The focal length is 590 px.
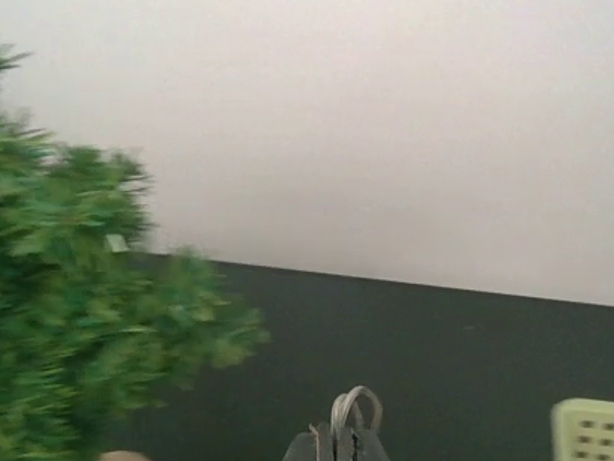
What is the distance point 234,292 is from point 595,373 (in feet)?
1.33

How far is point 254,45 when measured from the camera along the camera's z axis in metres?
0.63

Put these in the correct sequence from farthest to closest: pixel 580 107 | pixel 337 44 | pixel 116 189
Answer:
pixel 337 44, pixel 580 107, pixel 116 189

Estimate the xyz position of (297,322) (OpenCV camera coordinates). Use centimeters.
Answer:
(-1.0, 10.3, 65.5)

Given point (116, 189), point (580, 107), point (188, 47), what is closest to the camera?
point (116, 189)

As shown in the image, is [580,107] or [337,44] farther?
[337,44]

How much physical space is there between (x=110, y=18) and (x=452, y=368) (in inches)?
21.02

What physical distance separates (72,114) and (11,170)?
0.55 m

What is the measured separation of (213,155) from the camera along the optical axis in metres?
0.73

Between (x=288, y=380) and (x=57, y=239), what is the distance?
0.37 m

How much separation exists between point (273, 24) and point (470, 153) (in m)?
0.24

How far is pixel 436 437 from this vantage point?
0.50 m

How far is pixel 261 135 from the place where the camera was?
0.69 metres

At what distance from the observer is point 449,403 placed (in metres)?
0.53

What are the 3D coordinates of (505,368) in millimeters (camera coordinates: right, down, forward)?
(192, 134, 558)

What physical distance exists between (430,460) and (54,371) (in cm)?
31.5

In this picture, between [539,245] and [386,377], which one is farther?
[539,245]

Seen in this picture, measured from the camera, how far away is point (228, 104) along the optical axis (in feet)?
2.24

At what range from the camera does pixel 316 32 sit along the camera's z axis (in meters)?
0.60

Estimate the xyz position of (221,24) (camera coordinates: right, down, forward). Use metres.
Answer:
(-0.090, -0.217, 0.635)

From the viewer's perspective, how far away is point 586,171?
58.1 centimetres

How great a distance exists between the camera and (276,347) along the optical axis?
622 millimetres

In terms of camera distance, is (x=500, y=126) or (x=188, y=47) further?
(x=188, y=47)
